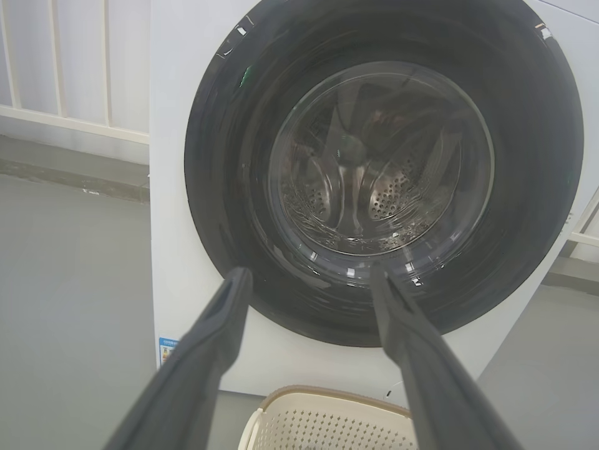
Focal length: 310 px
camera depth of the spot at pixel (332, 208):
436 millimeters
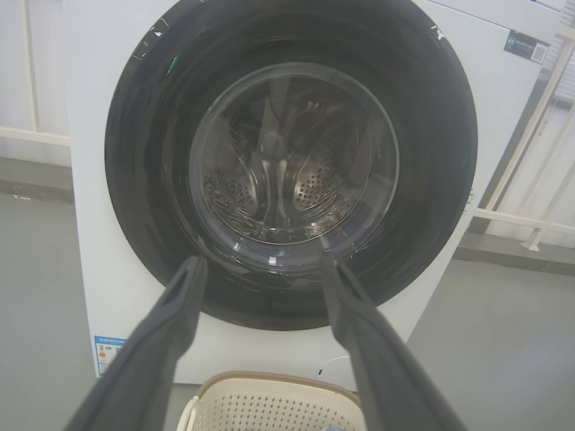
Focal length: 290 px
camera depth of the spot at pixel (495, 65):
371 millimeters
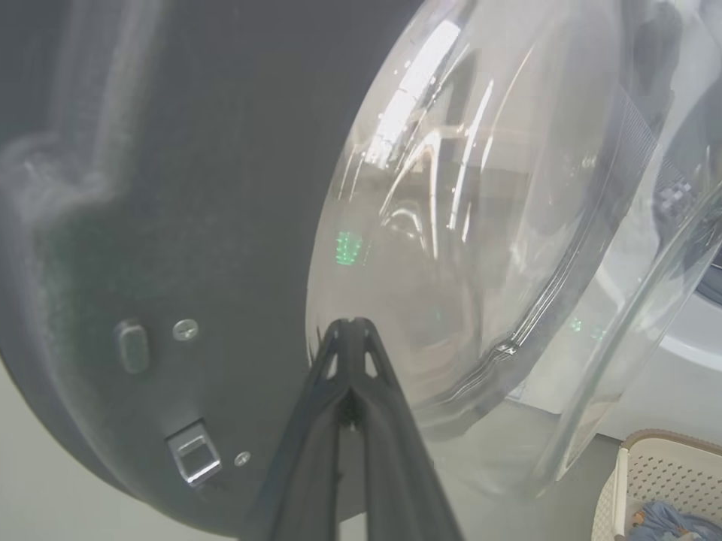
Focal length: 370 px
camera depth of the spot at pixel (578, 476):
525 millimeters
